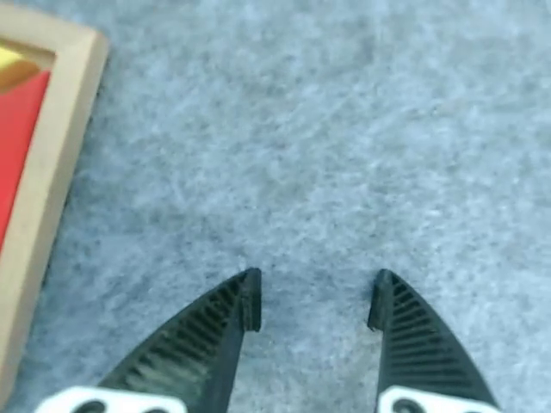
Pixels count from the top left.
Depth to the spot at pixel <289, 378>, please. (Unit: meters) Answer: approx. 0.123 m
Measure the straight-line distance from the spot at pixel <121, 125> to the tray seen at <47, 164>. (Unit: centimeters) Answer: approx. 2.4 cm
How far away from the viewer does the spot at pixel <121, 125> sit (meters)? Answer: approx. 0.120 m
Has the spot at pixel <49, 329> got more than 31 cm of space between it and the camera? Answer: no
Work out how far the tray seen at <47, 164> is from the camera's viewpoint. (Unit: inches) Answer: approx. 4.3 in
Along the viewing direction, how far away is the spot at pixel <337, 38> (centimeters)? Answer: approx. 11.5 cm
